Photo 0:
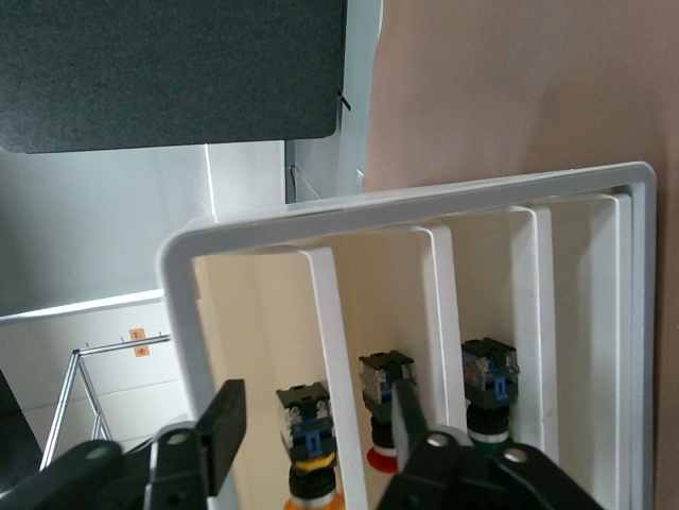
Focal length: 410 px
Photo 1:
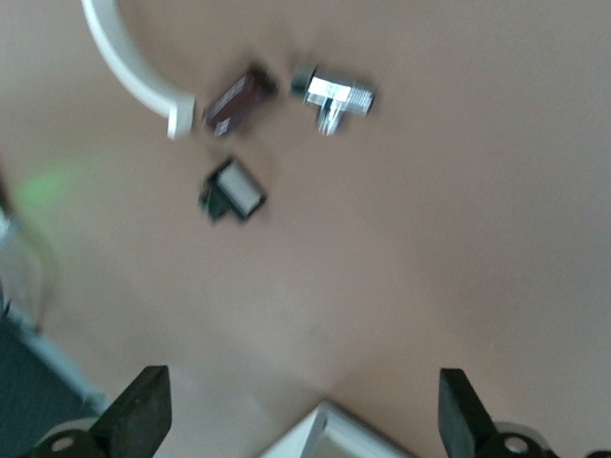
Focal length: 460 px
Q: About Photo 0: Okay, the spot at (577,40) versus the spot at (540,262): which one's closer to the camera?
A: The spot at (540,262).
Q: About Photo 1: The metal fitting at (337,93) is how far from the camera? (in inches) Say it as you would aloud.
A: Twelve inches.
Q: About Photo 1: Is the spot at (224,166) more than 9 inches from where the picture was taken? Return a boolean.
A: True
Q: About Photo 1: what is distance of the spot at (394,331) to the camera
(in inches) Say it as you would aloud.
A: Seventeen inches.
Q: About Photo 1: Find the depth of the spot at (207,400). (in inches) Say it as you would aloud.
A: Twenty-six inches.
